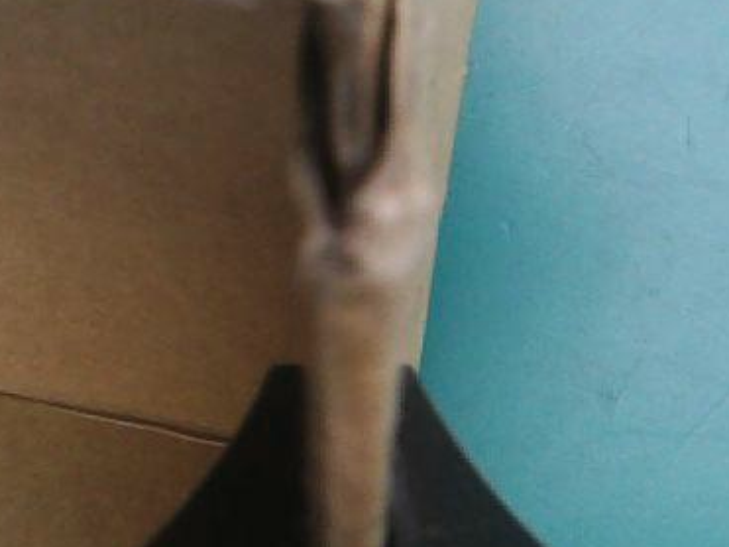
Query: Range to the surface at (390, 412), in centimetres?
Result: 10.6cm.
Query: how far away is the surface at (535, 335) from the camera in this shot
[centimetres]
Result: 24.0cm.
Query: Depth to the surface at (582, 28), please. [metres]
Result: 0.229m.
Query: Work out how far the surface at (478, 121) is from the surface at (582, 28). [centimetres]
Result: 3.3cm.
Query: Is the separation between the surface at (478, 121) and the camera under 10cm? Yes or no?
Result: No.
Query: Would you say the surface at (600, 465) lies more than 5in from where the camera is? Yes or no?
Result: Yes.
